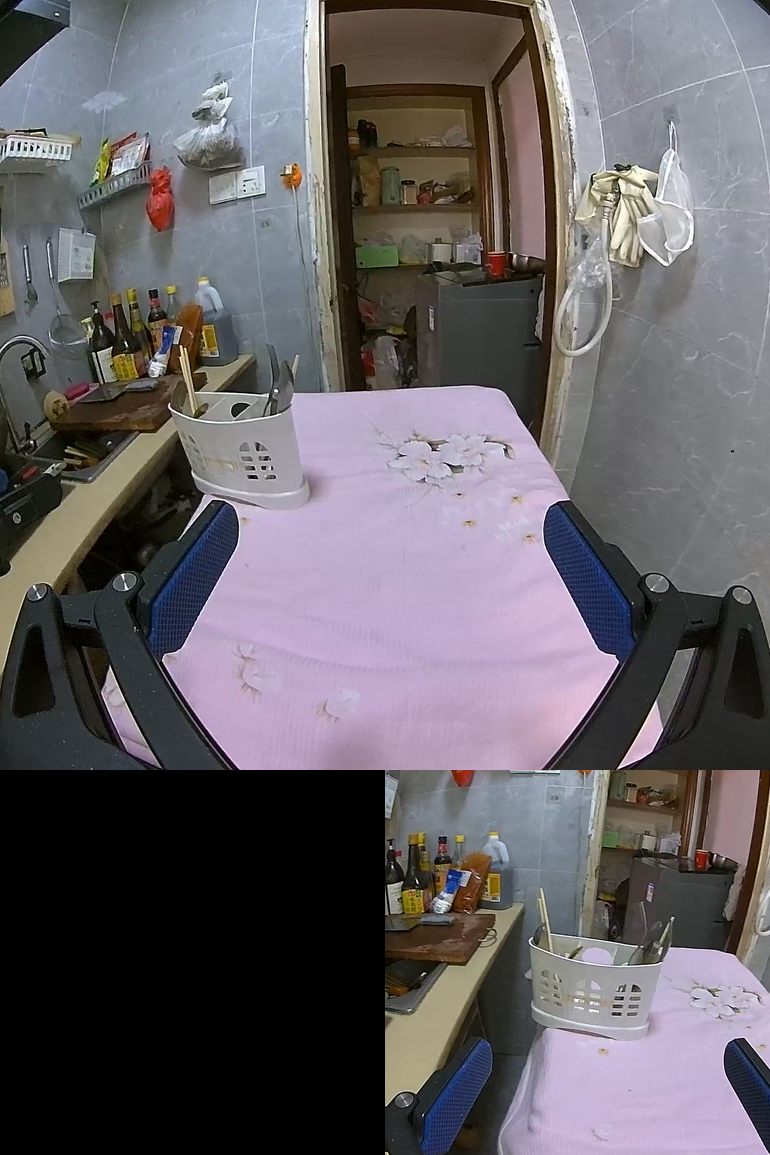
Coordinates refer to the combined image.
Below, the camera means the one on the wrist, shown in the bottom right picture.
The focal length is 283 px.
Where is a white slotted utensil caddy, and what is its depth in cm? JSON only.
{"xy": [595, 991], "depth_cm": 37.3}
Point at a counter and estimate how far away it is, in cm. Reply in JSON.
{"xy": [430, 1035], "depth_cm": 33.7}
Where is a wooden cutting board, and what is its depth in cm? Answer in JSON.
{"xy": [425, 941], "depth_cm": 53.8}
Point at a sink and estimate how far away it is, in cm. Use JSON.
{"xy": [398, 975], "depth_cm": 48.1}
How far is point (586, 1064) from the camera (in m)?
0.357
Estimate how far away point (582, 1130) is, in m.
0.262
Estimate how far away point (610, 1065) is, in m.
0.360
